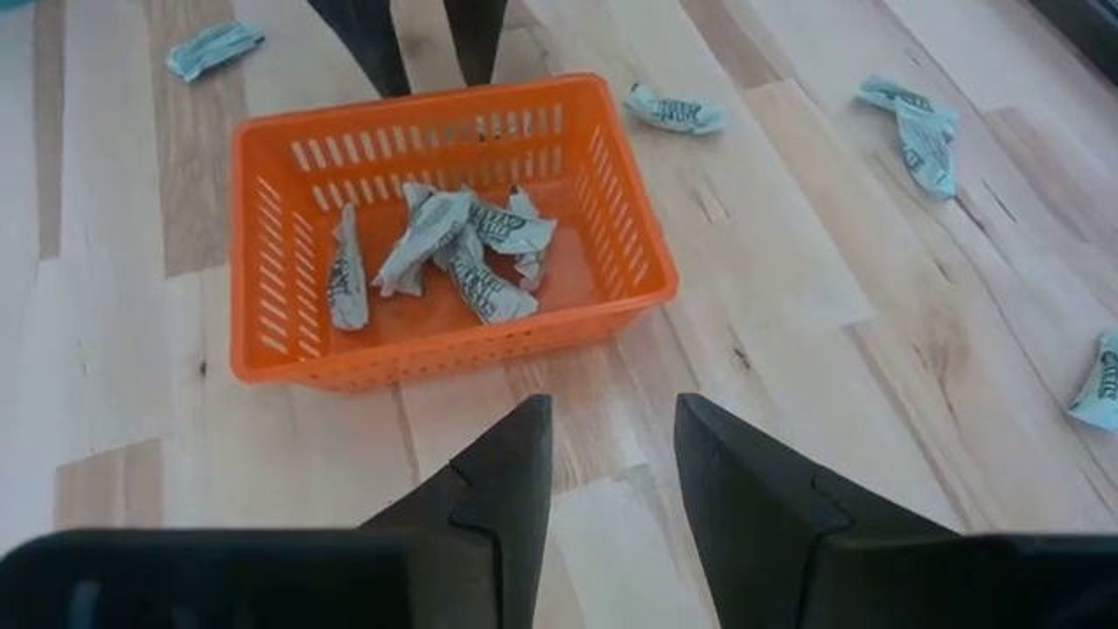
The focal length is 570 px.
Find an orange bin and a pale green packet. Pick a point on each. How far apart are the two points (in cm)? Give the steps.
Orange bin: at (533, 133), depth ≈ 25.9 cm
Pale green packet: at (1089, 413), depth ≈ 23.9 cm
Difference across the image ≈ 26.8 cm
Depth difference = 25.9 - 23.9 = 2.0 cm
Distance = √(difference across the image² + depth difference²) = √(26.8² + 2.0²) = 26.9 cm
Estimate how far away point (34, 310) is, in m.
0.247
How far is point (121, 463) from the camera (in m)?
0.221
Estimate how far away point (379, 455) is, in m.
0.228
